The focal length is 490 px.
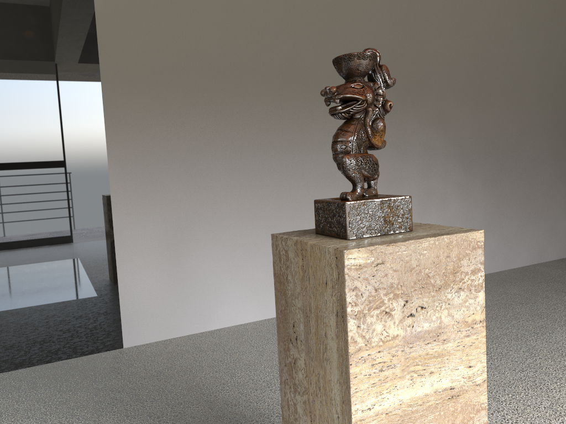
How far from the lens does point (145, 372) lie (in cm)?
209

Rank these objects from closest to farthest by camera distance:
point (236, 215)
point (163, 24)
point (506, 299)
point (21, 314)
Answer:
point (21, 314)
point (163, 24)
point (236, 215)
point (506, 299)

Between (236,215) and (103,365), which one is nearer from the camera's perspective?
(103,365)

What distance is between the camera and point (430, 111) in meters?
3.19

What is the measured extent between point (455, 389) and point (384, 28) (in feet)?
8.29

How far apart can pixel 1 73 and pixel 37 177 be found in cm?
47

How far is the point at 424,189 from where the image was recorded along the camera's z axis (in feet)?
10.5

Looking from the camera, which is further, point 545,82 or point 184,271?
point 545,82

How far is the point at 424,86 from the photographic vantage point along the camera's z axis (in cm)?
316

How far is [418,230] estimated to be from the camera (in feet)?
3.28

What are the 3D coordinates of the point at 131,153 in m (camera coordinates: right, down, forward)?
(-0.73, -0.26, 2.37)

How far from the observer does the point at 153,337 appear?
2.46 metres

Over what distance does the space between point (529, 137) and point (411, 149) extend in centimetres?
113

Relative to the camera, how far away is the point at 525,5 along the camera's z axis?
3540 mm

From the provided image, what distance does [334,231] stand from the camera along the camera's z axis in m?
0.96

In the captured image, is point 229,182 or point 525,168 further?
point 525,168

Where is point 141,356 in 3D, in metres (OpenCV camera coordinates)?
(-0.65, 0.70, 2.27)

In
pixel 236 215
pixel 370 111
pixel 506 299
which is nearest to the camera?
pixel 370 111

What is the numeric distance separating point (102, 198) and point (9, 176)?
0.40 m

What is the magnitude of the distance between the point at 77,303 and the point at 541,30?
363cm

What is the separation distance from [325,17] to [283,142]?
77 centimetres

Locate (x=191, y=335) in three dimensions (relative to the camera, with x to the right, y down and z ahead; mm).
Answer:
(-471, 664, 2524)

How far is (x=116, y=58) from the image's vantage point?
232 cm
